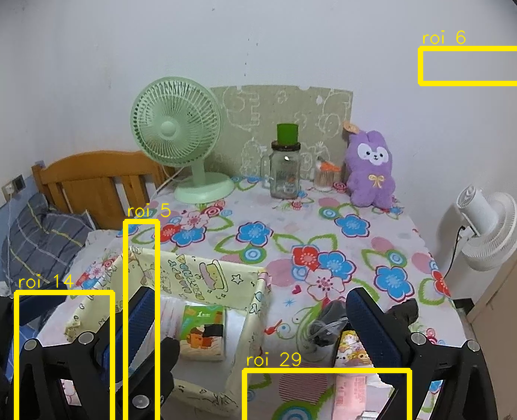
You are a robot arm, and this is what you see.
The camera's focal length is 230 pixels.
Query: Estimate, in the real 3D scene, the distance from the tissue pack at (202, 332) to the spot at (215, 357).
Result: About 35 mm.
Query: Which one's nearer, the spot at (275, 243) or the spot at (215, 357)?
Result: The spot at (215, 357).
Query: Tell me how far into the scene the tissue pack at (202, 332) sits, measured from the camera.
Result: About 237 mm.
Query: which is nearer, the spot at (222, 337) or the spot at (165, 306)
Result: The spot at (222, 337).
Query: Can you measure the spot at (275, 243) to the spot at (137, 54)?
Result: About 719 mm.
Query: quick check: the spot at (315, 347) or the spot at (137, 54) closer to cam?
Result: The spot at (315, 347).
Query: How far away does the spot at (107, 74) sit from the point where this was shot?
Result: About 573 mm.
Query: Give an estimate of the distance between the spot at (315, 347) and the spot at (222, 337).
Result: About 121 mm.
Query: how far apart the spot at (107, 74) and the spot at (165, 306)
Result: About 797 mm.
